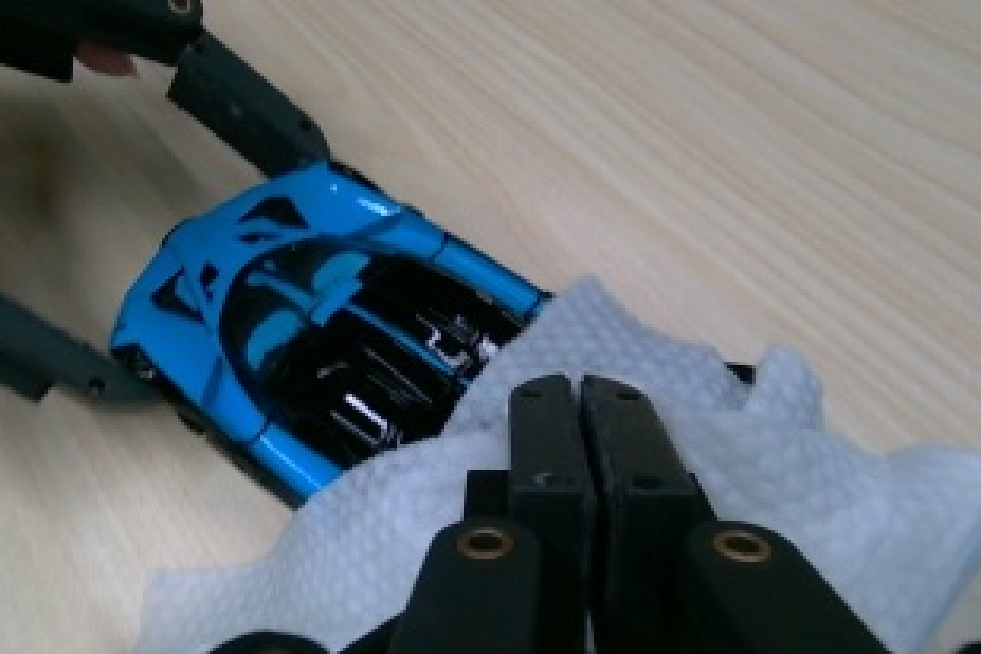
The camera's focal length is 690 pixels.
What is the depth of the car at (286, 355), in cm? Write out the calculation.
True span ≈ 6.6 cm
Opposite edges: (215, 442), (409, 207)
Span in pixels = sqrt((409 - 215)^2 + (442 - 207)^2) = 305 px
Distance from the camera = focal length * true span / span in pixels = 690 * 6.6 / 305 = 14.9 cm
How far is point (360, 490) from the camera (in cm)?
10.6
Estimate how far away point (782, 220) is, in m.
0.18
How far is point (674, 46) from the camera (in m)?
0.21
